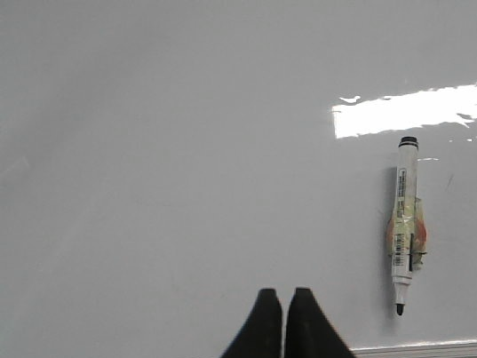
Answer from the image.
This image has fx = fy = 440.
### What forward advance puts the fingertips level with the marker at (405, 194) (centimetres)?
21.2 cm

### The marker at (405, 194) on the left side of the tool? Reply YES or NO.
NO

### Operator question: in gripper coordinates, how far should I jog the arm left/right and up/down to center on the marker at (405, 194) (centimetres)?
right 9.4 cm, then down 4.4 cm

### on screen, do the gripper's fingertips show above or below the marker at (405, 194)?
below

